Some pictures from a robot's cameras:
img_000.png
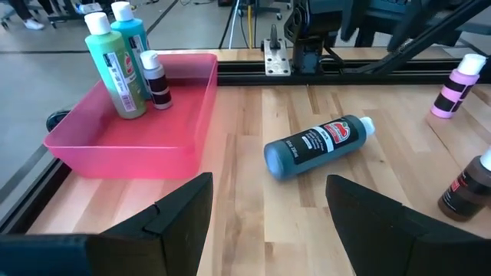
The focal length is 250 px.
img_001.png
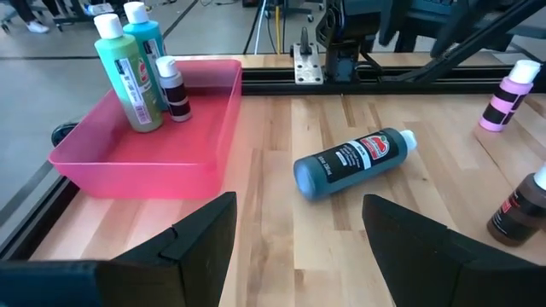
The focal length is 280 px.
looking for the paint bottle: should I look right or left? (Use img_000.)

right

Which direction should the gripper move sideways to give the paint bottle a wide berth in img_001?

left

